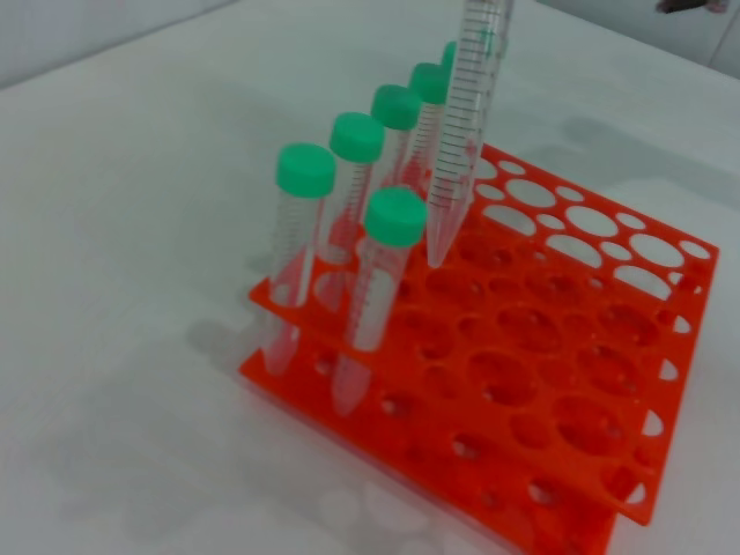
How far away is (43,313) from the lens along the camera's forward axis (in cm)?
31.9

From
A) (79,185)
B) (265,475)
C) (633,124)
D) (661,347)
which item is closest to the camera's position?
(265,475)

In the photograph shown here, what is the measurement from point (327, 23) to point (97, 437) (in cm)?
47.7

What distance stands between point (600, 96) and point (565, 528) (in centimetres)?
47.8

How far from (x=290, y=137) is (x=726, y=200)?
33.7 centimetres

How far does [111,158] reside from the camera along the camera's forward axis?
0.419 meters

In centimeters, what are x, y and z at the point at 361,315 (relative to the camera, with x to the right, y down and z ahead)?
(0.0, 1.3, 26.3)

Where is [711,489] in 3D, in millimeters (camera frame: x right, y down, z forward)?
(160, 95, 325)

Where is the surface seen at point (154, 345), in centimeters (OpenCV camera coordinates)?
(-9.3, 2.9, 31.8)

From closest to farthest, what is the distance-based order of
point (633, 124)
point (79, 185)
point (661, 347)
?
point (661, 347), point (79, 185), point (633, 124)

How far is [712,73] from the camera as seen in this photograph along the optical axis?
2.522 ft

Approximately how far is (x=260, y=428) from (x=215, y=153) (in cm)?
21.4

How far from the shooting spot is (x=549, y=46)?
724 mm

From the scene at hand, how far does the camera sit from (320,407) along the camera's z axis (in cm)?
30.1

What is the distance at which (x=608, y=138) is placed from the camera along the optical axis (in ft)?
1.929

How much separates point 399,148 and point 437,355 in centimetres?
9.4

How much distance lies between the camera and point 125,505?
25.8cm

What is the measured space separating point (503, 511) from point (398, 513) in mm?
42

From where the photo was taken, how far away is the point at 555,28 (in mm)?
773

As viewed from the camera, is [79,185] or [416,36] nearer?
[79,185]

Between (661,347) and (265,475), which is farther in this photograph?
(661,347)

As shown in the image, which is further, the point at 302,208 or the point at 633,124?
the point at 633,124

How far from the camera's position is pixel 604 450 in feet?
0.905
